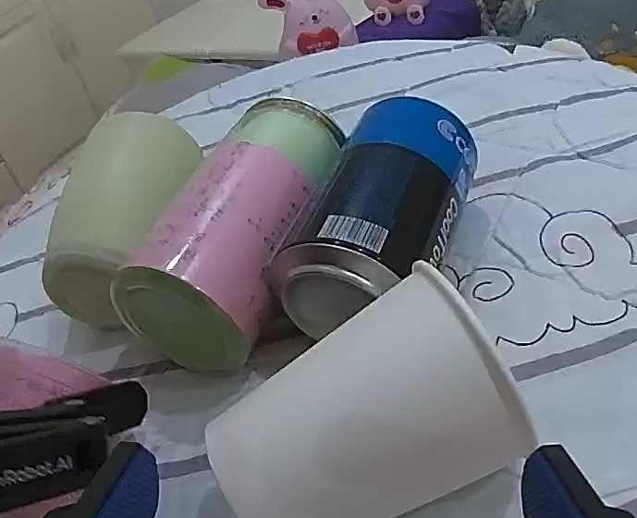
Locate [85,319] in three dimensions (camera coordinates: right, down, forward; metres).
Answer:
(-0.122, 0.030, 0.281)

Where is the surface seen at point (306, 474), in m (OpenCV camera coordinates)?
(-0.004, 0.059, 0.149)

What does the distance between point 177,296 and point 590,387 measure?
16.2 centimetres

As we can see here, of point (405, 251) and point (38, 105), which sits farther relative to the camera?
point (38, 105)

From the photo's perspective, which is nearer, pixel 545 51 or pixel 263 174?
pixel 263 174

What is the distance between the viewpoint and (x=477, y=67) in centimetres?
40.2

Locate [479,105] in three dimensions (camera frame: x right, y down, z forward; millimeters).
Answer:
(106, -103, 361)

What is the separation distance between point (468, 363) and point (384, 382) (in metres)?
0.02

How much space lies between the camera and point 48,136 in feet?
5.96

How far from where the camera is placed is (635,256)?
0.769ft

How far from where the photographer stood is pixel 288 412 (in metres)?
0.16

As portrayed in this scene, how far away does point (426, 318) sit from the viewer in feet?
0.51

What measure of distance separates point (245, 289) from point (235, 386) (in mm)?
46

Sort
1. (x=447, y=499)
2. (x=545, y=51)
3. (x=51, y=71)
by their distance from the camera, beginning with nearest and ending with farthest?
1. (x=447, y=499)
2. (x=545, y=51)
3. (x=51, y=71)

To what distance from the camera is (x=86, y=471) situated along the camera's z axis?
0.485 feet

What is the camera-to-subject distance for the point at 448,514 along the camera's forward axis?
6.78 inches

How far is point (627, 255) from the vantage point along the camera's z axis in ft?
0.78

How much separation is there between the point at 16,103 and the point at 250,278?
1839mm

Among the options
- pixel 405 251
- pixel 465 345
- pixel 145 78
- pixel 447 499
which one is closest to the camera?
pixel 465 345

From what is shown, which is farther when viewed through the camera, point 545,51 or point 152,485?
point 545,51

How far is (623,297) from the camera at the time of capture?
22.0 centimetres

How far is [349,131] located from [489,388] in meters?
0.26

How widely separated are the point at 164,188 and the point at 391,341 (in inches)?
6.91
